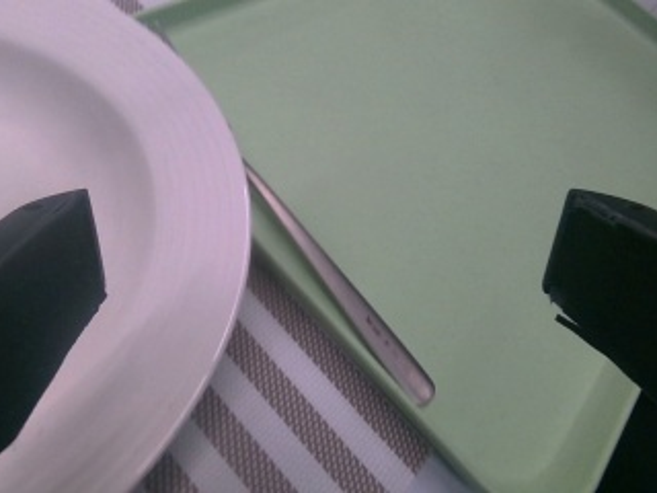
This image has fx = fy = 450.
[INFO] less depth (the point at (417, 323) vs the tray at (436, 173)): point at (417, 323)
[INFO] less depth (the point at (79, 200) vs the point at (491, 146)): point at (79, 200)
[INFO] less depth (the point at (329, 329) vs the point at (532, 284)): point at (329, 329)
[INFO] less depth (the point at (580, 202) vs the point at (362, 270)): point at (580, 202)
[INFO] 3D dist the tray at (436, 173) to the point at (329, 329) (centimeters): 10.3
